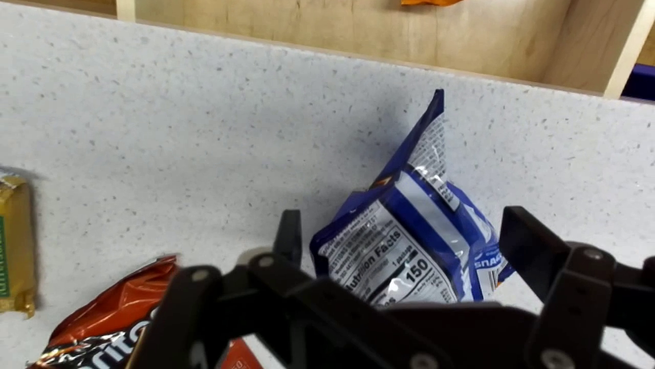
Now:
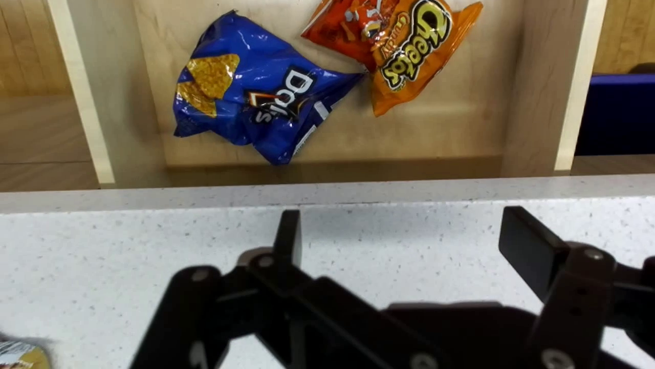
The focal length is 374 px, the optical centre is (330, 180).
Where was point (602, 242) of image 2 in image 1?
[651, 160]
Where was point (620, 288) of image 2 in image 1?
on the gripper
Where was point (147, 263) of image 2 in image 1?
[166, 98]
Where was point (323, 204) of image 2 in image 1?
[376, 61]
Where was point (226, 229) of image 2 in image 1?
[263, 71]
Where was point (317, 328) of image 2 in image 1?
on the gripper
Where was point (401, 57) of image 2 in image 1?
out of view
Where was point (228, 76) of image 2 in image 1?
out of view
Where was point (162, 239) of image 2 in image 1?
[189, 70]
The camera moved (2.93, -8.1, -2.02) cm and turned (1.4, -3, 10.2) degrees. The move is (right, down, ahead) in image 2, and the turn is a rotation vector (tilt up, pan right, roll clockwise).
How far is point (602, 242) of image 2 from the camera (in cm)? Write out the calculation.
Same point in image 1: (651, 160)
Lens distortion: small
Without the rotation = (651, 160) rotated by (-1.4, 3, -10.2) degrees = (677, 108)
Parallax in y = 108 − 242 = -134 px
Pixels from centre = 108 − 180 = -72 px
Depth = (focal length × move down − pixels from centre × move ahead) ÷ parallax = (374 × (-8.1) − (-72) × (-2.02)) ÷ (-134) = (-3029.4 − 145.44) ÷ (-134) = -3174.84 ÷ (-134) = 23.7 cm
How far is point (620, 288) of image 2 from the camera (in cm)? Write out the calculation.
Same point in image 1: it moves with the camera, so can't triangulate
Estimated depth ≈ 10.6 cm
